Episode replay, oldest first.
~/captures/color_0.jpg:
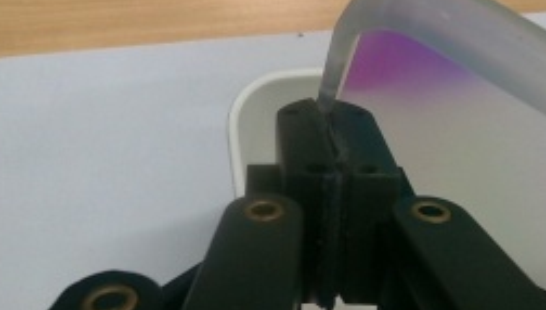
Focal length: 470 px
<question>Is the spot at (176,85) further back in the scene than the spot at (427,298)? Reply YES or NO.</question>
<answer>YES.</answer>
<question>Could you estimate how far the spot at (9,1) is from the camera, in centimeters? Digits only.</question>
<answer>30.7</answer>
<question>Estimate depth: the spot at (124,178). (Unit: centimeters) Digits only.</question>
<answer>23.8</answer>
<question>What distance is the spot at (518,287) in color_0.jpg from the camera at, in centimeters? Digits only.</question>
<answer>6.2</answer>
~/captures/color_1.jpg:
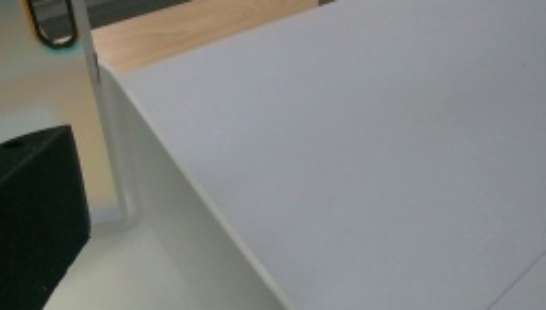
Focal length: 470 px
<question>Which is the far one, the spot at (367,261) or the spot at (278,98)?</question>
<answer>spot at (278,98)</answer>
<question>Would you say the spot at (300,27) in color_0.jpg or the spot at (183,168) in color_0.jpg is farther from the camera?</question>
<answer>spot at (300,27) in color_0.jpg</answer>
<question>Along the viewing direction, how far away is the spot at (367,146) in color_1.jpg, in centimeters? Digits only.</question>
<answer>34.6</answer>
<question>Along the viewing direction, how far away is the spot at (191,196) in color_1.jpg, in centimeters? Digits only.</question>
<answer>19.1</answer>
